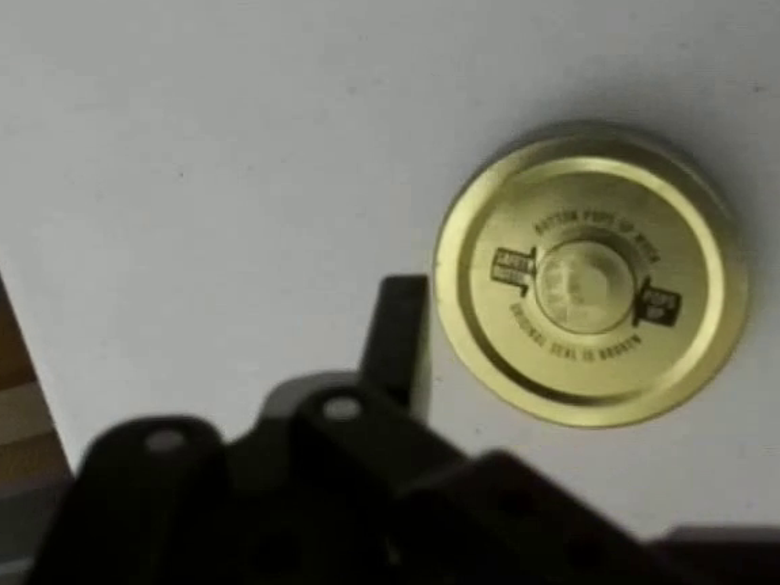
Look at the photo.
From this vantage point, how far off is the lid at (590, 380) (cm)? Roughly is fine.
21 centimetres
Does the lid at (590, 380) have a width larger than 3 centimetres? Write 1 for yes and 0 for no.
1
